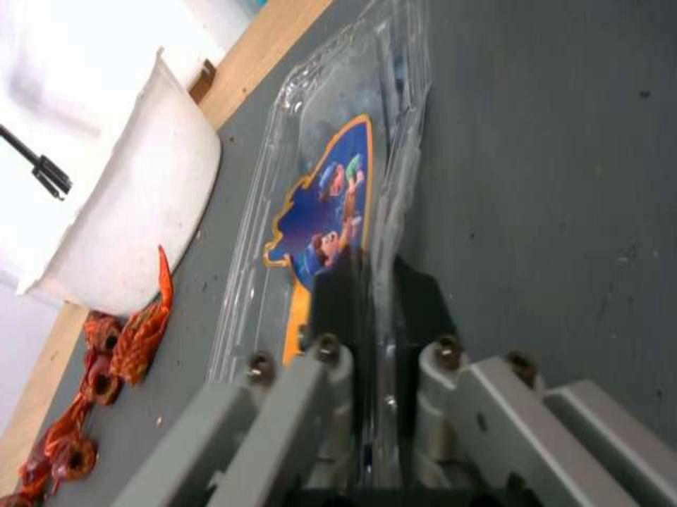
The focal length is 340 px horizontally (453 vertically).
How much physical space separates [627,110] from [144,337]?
1.041 feet

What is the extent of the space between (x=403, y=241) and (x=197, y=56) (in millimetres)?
580

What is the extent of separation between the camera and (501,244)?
0.118m

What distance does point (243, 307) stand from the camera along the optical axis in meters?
0.210

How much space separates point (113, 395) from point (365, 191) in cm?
28.6

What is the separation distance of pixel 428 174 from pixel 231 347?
5.20 inches

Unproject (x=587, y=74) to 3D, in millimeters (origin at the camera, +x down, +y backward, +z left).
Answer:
(-49, -122, -89)

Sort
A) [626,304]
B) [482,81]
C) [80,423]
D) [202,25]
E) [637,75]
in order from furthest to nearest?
[202,25] → [80,423] → [482,81] → [637,75] → [626,304]

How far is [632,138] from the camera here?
0.103m

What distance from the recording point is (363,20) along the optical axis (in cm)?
25.6

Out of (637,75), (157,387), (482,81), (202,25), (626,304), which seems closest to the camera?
(626,304)

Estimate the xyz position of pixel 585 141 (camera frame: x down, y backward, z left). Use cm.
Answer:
(-2.9, -11.3, -8.2)

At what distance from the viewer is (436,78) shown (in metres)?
0.175

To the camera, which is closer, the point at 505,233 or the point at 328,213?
the point at 505,233

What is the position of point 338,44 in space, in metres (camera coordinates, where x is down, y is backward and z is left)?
(-0.124, -0.264, 0.001)

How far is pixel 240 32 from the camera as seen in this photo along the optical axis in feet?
2.215

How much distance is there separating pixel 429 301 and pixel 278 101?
0.251 m

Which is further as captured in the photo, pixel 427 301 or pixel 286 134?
pixel 286 134

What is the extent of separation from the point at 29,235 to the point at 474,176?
1.180 metres

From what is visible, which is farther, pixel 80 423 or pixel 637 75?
pixel 80 423

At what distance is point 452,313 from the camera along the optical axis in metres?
0.121

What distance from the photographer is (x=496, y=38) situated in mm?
159

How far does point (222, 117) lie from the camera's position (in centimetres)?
44.0
